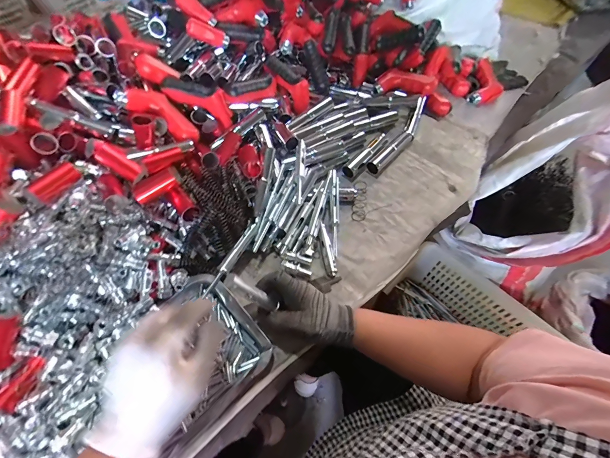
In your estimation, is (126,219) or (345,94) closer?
(126,219)

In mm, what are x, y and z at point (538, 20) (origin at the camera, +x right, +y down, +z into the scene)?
(729, -652, 919)

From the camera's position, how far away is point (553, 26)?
2.906 feet

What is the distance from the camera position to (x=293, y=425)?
2.901 ft

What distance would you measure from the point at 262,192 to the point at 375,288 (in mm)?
245

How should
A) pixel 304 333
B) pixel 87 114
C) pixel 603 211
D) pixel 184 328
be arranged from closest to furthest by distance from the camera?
1. pixel 184 328
2. pixel 304 333
3. pixel 87 114
4. pixel 603 211

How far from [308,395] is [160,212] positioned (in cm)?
71.9

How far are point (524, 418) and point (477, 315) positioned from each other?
0.770 metres

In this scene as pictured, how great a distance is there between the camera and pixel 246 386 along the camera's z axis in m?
0.378

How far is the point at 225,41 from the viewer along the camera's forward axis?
61.7 centimetres

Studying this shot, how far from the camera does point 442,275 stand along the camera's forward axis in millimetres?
897

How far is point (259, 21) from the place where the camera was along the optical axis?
63.7cm

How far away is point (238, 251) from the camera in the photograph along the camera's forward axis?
0.449 m

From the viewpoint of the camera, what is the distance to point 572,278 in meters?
0.867

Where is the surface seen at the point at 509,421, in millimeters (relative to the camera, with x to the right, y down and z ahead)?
(157, 148, 226)

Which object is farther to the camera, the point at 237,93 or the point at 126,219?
the point at 237,93

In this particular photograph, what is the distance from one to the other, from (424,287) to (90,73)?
1.041 meters

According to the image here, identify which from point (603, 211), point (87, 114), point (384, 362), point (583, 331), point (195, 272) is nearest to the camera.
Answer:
point (384, 362)

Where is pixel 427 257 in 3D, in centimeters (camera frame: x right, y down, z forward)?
(37.3, 8.8, 89.3)

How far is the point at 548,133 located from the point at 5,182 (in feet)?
3.028

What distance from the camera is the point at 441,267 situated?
2.885 ft

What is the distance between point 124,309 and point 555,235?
797 millimetres

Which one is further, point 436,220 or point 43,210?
point 436,220
